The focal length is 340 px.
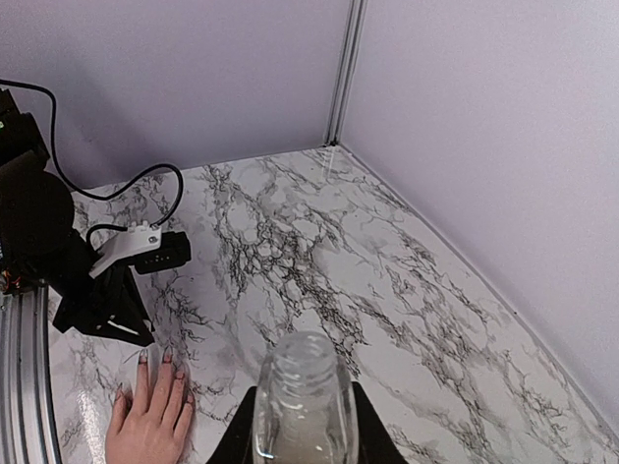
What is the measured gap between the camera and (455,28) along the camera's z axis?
20.27 inches

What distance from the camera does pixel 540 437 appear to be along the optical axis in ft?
1.138

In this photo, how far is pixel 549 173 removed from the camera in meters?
0.441

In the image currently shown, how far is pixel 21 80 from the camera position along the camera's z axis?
43.2cm

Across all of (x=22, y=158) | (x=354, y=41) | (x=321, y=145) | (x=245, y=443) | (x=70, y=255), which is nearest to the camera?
(x=245, y=443)

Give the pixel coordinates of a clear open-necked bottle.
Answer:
(306,374)

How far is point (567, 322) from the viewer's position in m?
0.446

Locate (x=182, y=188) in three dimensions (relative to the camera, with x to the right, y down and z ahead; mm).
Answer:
(-254, -87, 642)

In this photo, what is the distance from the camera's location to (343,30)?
2.426 feet

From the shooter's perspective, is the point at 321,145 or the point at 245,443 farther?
the point at 321,145

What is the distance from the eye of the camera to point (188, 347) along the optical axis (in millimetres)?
403

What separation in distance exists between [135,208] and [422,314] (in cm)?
54.5

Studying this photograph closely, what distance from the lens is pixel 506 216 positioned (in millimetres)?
532

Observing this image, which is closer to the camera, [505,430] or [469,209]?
[505,430]

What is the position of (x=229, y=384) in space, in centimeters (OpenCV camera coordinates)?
(-9.6, 18.6, 37.6)

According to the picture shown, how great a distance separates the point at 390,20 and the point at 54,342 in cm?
87.3

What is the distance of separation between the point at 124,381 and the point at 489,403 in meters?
0.487

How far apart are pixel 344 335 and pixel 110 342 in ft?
1.054
